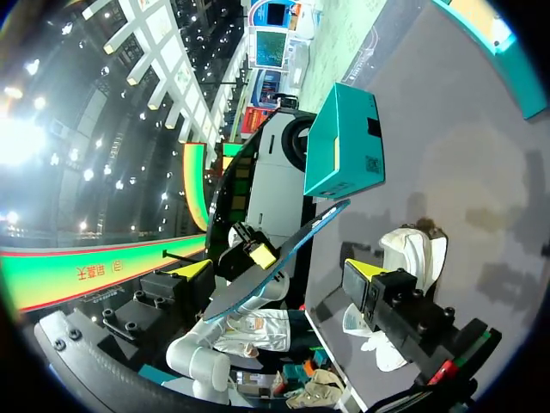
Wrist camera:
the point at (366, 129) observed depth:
43.6 centimeters.
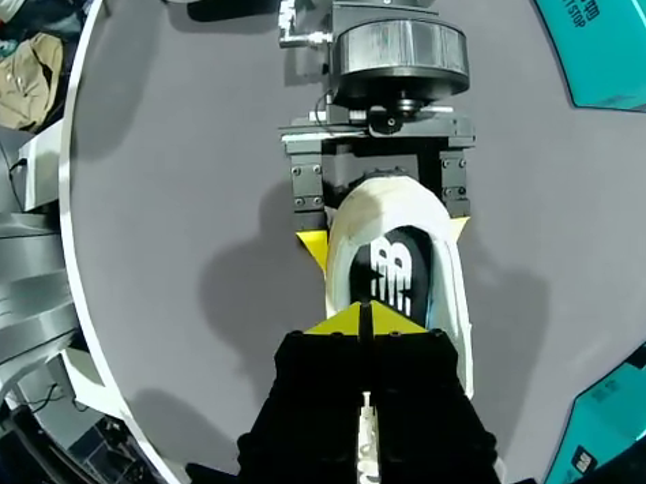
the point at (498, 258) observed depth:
23.4 centimeters.
